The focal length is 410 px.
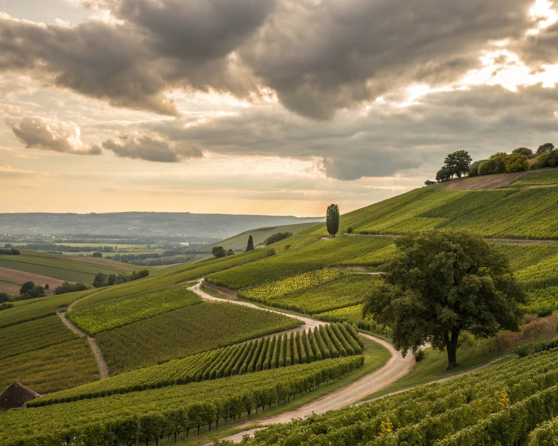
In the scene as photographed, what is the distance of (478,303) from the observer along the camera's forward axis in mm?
30250

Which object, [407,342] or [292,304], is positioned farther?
[292,304]

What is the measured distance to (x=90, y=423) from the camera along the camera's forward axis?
23219 millimetres

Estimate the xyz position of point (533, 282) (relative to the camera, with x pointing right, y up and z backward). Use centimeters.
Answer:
(2688, -623, -4303)

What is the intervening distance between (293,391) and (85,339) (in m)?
47.8

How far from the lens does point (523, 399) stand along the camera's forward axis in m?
16.4

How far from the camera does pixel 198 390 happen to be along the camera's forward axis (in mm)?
33188

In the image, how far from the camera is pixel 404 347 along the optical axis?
106 ft

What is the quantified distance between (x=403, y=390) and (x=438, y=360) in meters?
9.02

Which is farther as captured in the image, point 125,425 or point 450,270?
point 450,270

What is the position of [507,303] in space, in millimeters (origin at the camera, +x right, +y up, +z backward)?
(16569, -5828, -29562)

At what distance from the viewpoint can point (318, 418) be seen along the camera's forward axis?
19.3m

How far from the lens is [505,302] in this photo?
29203 mm

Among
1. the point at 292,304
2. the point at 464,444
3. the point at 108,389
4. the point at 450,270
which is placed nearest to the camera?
the point at 464,444

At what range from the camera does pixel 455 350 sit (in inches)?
1276

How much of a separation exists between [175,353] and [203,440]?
30.9m

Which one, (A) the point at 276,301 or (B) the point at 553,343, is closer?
(B) the point at 553,343

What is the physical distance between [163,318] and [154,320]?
1668mm

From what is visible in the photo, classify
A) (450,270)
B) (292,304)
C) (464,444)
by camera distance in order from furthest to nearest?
(292,304) > (450,270) > (464,444)

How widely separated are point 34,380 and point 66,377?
3.59m

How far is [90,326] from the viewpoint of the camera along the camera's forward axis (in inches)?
2842

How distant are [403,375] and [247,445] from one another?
22.3 metres

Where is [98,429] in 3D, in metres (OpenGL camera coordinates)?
(-10.01, -11.46, -22.59)
